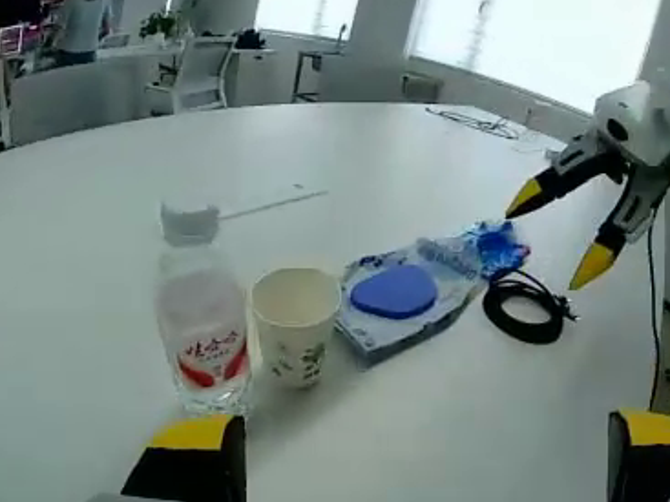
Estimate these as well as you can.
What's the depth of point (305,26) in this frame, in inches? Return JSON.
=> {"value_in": 137.9}
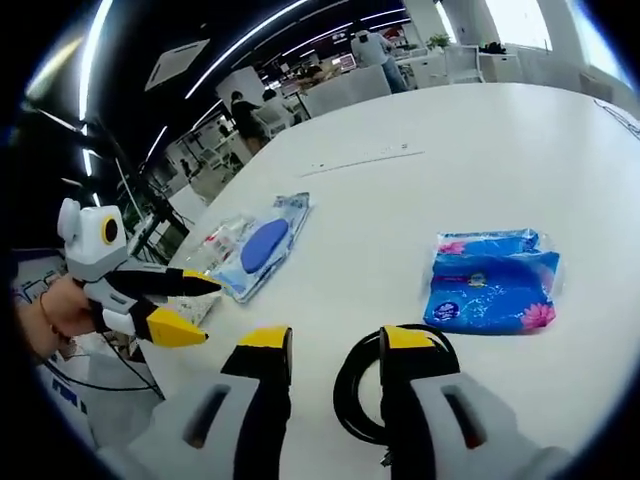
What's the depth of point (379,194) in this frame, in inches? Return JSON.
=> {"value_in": 12.5}
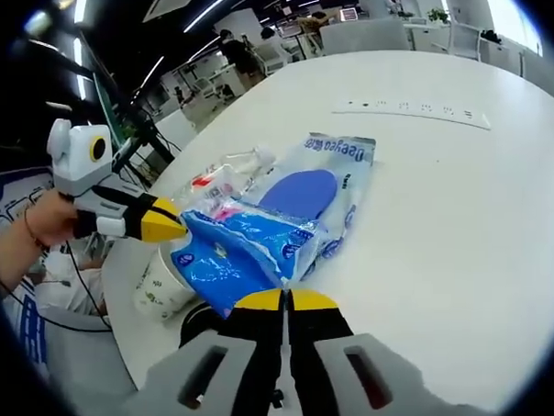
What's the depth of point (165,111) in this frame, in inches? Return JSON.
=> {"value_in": 89.6}
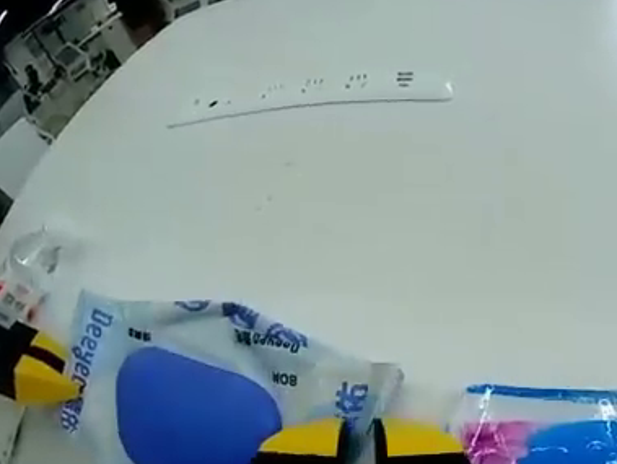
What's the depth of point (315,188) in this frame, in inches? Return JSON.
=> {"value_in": 8.8}
